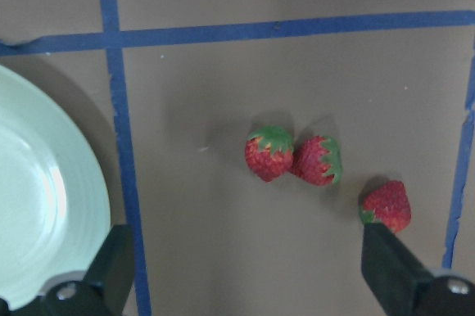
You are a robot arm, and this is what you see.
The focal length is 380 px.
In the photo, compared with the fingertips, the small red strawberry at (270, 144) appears higher.
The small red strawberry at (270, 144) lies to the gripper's right.
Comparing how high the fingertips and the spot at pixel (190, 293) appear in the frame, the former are higher.
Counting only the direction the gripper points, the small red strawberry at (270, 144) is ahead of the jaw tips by 0.08 m.
